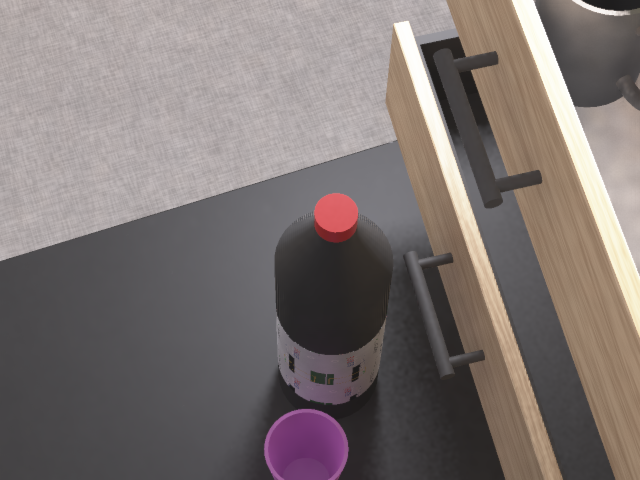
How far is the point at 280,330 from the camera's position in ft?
3.675

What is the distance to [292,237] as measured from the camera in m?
1.028

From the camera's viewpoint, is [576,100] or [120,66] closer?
[576,100]

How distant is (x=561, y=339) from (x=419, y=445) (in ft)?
0.618

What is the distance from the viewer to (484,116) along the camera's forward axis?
1191 millimetres

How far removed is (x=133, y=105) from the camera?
2.368 metres

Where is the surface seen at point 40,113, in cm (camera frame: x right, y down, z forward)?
(-46.4, -21.0, 235.9)

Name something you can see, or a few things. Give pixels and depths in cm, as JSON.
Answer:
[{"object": "bottle", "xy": [331, 307], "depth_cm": 102.2}]

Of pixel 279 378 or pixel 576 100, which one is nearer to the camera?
pixel 576 100

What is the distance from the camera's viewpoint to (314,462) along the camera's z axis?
1.215 meters

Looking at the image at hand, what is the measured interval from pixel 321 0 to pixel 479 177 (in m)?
1.724

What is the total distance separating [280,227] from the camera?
51.86 inches

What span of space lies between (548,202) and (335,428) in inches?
16.15

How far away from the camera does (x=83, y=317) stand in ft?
4.184

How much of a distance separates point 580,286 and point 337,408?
482 millimetres

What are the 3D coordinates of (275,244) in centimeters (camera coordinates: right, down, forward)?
(-4.1, 0.4, 130.9)

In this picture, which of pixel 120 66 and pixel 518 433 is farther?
pixel 120 66

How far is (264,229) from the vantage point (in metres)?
1.316
